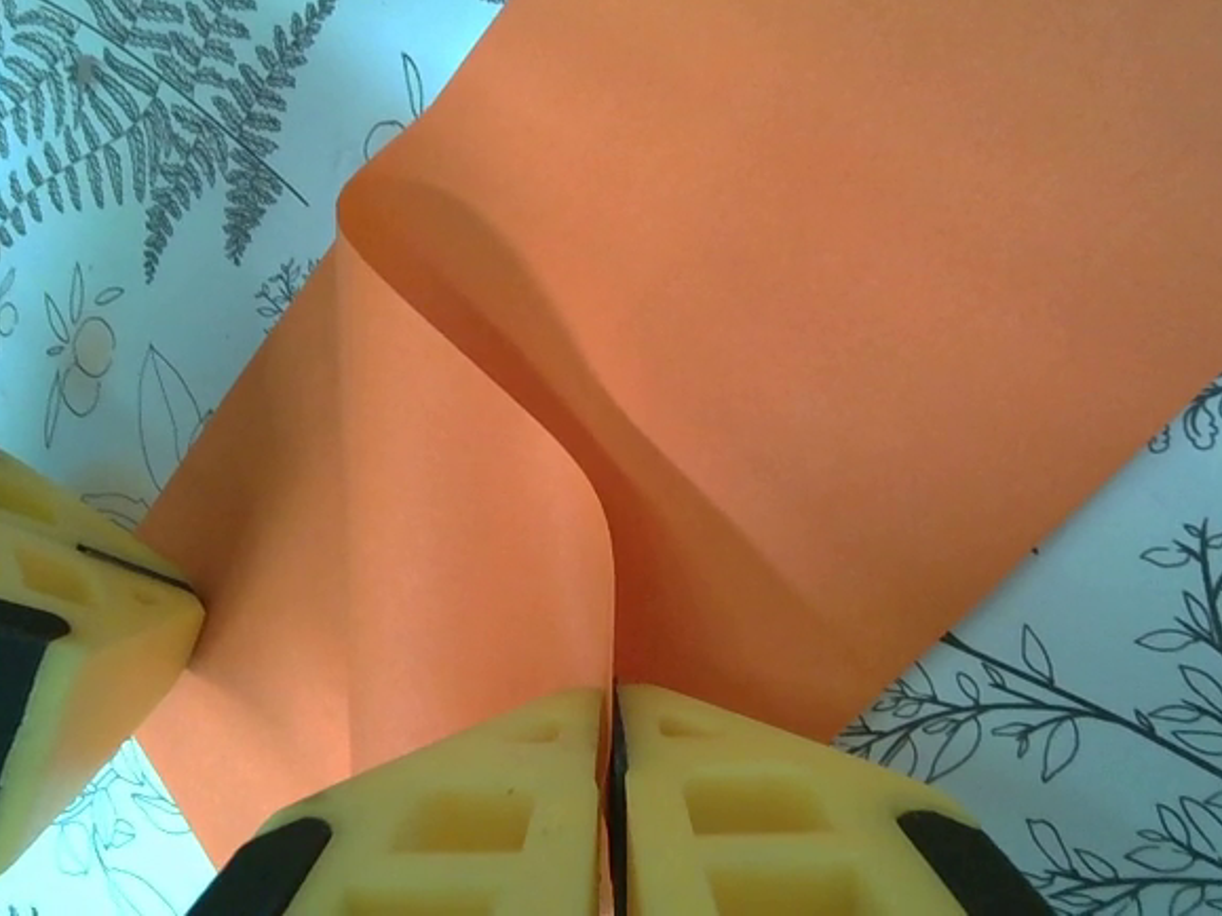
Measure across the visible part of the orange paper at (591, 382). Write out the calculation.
Real span ≈ 12.5 cm
Edges: (241, 382), (1201, 382)
Span in the image = 1201 − 241 = 960 px
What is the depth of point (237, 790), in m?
0.126
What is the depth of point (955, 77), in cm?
9.0
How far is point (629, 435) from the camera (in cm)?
10.2
